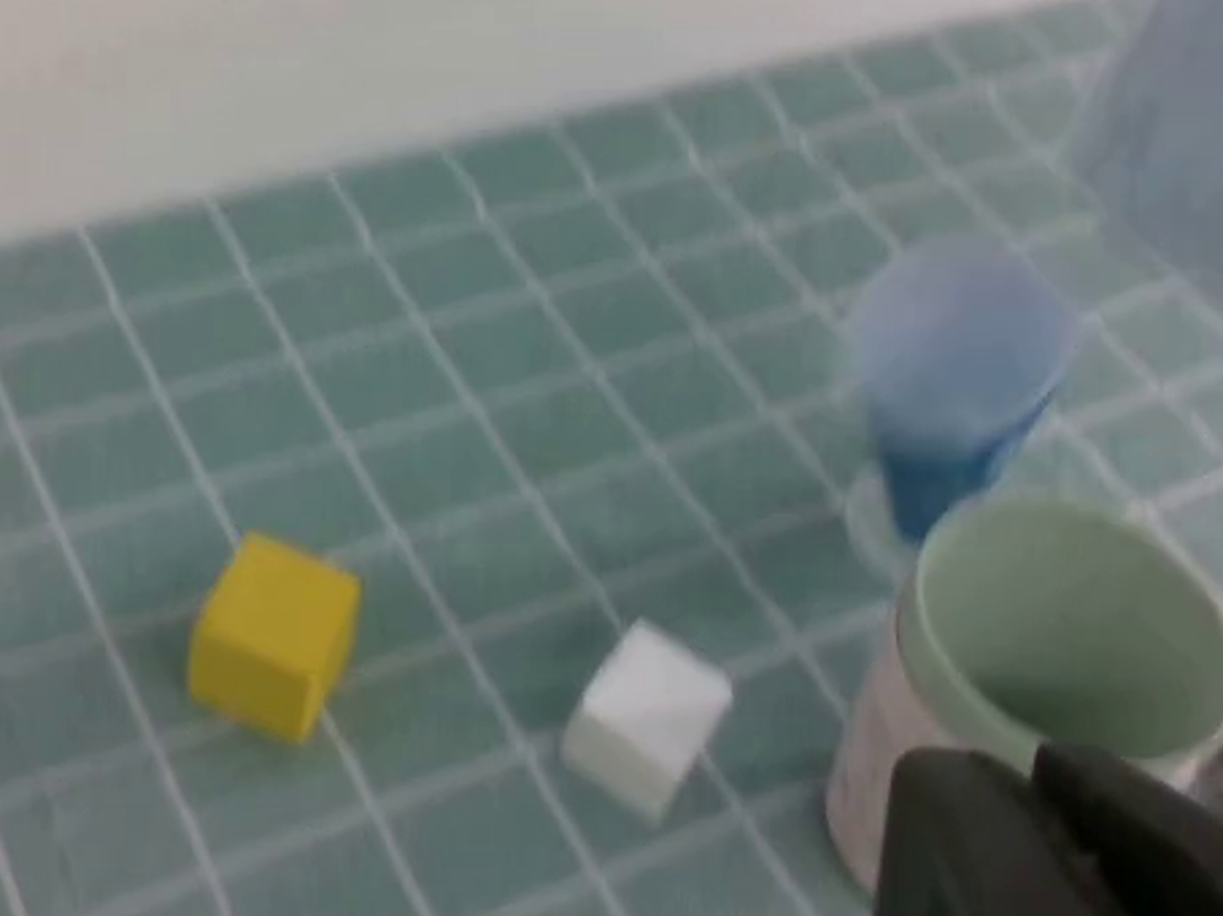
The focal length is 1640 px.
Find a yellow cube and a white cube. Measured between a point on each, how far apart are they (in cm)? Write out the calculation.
Yellow cube: at (274, 630), depth: about 44.2 cm
White cube: at (651, 706), depth: about 45.1 cm
Gap in the image plane: about 10.5 cm
Depth gap = 45.1 - 44.2 = 0.9 cm
Total distance = sqrt(gap in the image plane^2 + depth gap^2) = sqrt(10.5^2 + 0.9^2) = 10.5 cm
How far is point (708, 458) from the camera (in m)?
0.55
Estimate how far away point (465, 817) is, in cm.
45.3
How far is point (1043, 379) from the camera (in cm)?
47.6
